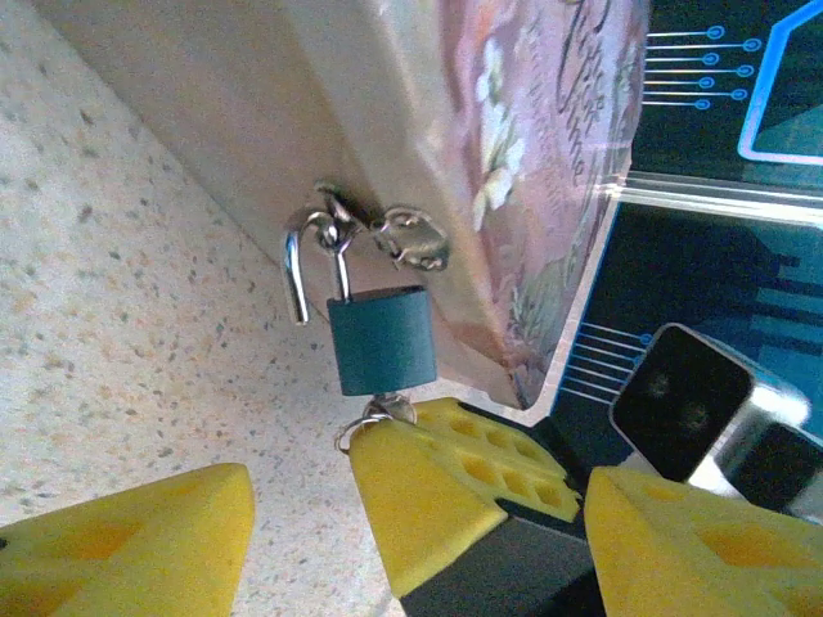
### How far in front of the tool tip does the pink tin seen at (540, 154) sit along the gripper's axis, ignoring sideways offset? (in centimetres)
Around 7.6 cm to go.

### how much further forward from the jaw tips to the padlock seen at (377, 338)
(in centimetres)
3.6 cm forward.

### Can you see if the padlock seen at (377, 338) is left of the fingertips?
Yes

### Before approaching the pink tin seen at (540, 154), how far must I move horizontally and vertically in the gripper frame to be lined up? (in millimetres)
Move 33 mm to the right and 48 mm up.

